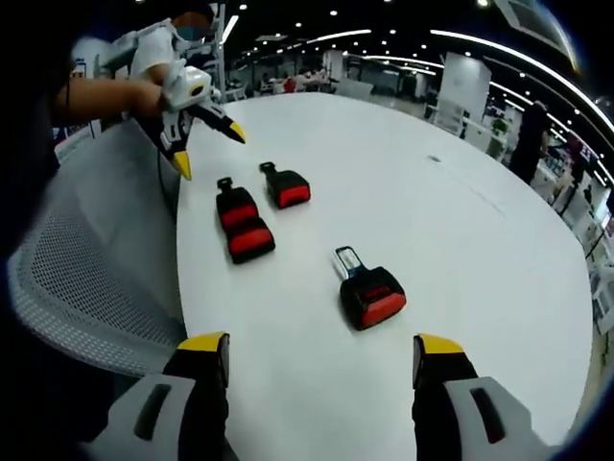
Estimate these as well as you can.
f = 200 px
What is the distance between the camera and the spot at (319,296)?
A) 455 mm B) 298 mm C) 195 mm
C) 195 mm
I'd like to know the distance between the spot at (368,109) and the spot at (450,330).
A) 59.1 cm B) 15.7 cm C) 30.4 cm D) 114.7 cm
D) 114.7 cm
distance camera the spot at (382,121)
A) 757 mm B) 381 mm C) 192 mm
A) 757 mm
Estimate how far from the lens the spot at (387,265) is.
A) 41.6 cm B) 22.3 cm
B) 22.3 cm
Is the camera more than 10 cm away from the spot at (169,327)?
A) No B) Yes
B) Yes
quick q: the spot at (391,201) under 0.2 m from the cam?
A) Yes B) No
B) No
